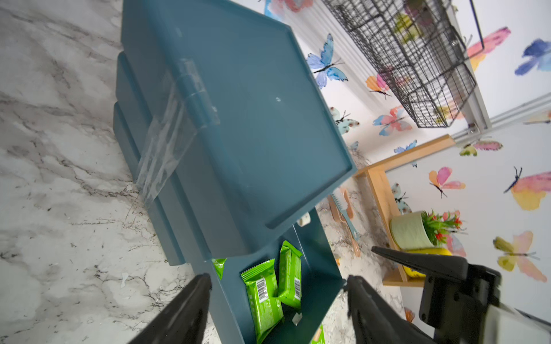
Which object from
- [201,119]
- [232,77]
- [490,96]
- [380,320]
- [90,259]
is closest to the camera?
[380,320]

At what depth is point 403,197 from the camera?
84.6 centimetres

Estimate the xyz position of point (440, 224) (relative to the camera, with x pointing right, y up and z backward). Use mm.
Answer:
(460, -130, -545)

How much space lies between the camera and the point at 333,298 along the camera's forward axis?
277 millimetres

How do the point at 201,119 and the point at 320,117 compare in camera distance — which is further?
the point at 320,117

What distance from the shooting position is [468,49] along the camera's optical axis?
467 millimetres

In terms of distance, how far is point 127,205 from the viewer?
0.875 ft

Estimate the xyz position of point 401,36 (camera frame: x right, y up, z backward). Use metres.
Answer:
(0.287, 0.303, -0.448)

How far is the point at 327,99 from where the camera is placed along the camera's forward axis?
629 mm

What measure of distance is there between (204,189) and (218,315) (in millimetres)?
143

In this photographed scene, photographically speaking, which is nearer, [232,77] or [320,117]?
[232,77]

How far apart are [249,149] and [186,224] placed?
9.5 centimetres

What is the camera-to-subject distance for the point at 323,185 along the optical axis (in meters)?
0.191

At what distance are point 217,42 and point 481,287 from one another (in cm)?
29.1

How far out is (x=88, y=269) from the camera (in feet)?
0.735

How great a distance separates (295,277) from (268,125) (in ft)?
0.716

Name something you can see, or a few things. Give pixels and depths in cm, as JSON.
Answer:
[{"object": "brush", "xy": [347, 220], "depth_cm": 55.7}]

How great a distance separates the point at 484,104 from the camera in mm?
621
